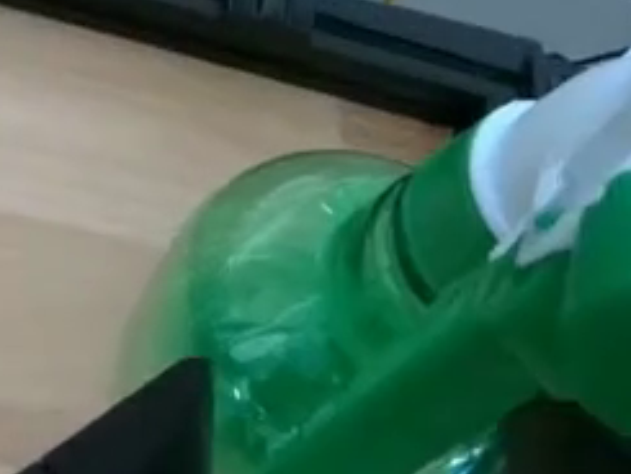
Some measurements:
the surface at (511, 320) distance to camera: 0.075 m
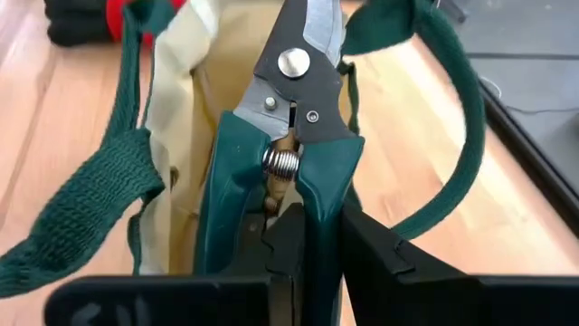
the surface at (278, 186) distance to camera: 0.105 m
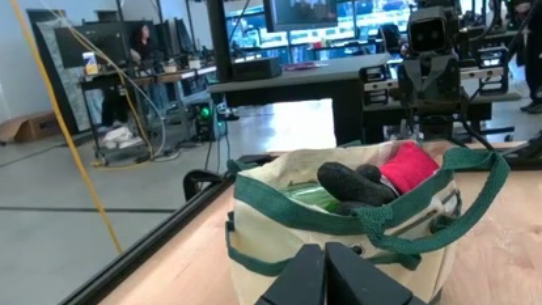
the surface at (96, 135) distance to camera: 5.216 m
